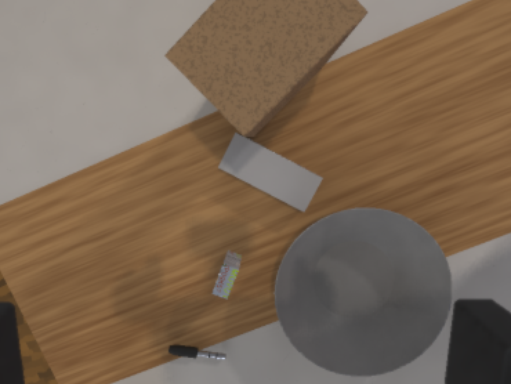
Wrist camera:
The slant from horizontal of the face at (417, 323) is 51 deg.
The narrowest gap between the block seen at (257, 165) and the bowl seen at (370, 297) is 2.1cm.
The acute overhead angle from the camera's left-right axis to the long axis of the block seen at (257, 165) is 27 deg.
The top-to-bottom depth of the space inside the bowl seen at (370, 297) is 4.6cm.
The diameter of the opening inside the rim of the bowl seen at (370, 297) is 15.5cm.
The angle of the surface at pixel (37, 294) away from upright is 90 deg.
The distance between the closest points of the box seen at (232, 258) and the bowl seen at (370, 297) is 3.4cm.
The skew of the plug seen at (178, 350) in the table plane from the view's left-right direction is 7 deg.
